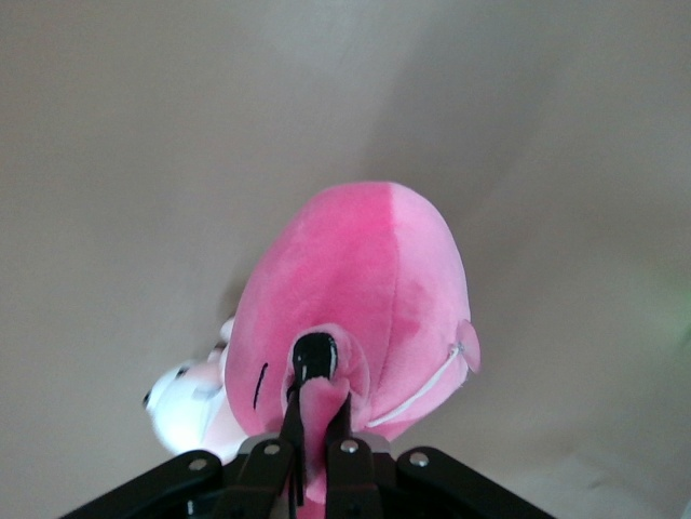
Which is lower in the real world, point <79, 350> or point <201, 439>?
point <79, 350>
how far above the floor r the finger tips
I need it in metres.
~0.352 metres
